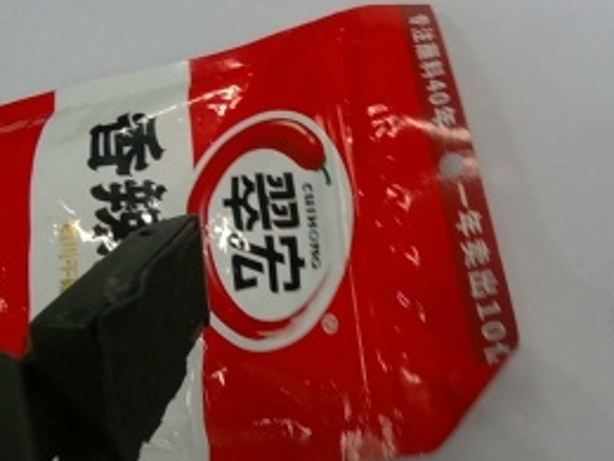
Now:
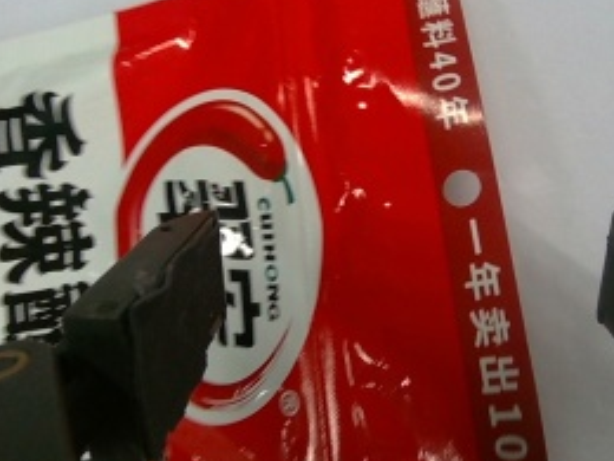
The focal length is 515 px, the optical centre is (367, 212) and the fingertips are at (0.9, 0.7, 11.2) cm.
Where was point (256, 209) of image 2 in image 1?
[301, 191]
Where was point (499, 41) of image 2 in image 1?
[473, 81]
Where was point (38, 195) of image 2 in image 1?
[125, 188]
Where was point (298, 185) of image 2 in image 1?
[335, 174]
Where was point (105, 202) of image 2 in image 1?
[178, 194]
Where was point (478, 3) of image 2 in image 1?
[459, 53]
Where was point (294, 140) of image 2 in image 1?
[331, 143]
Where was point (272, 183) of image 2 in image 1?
[314, 172]
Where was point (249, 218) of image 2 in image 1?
[295, 198]
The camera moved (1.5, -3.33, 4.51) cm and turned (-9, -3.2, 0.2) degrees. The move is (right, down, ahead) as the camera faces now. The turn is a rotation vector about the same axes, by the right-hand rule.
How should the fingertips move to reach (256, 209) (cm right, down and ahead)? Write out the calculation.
In image 1: (301, 191)
Lens distortion: small
With the camera's turn undone = (301, 191) rotated by (9, 3.2, -0.2) degrees = (329, 109)
Parallax in y = 109 − 209 = -100 px
Pixels from centre = 109 − 212 = -103 px
Depth = (focal length × move down − pixels from centre × move ahead) / parallax = (515 × (-3.33) − (-103) × 4.51) / (-100) = (-1714.95 − (-464.53)) / (-100) = -1250.42 / (-100) = 12.5 cm
Right of the camera = (x − centre x) × depth / focal length = (256 − 367) × 12.5 / 515 = -2.7 cm
Down from the camera = (y − centre y) × depth / focal length = (209 − 212) × 12.5 / 515 = -0.1 cm
Offset = (right, down, depth) − fingertips = (-2.7, -0.1, 12.5) − (0.9, 0.7, 11.2) = (-3.6, -0.8, 1.3) cm
Would closing now pinch that exact spot? maybe
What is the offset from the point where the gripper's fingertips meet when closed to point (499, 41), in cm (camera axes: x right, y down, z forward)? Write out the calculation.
In image 1: (473, 81)
Lens distortion: small
With the camera's turn undone = (473, 81) rotated by (9, 3.2, -0.2) degrees = (510, -12)
Parallax in y = -12 − 41 = -53 px
Pixels from centre = -12 − 212 = -224 px
Depth = (focal length × move down − pixels from centre × move ahead) / parallax = (515 × (-3.33) − (-224) × 4.51) / (-53) = (-1714.95 − (-1010.24)) / (-53) = -704.71 / (-53) = 13.3 cm
Right of the camera = (x − centre x) × depth / focal length = (499 − 367) × 13.3 / 515 = 3.4 cm
Down from the camera = (y − centre y) × depth / focal length = (41 − 212) × 13.3 / 515 = -4.4 cm
Offset = (right, down, depth) − fingertips = (3.4, -4.4, 13.3) − (0.9, 0.7, 11.2) = (2.5, -5.1, 2.1) cm
Would closing now pinch that exact spot? no
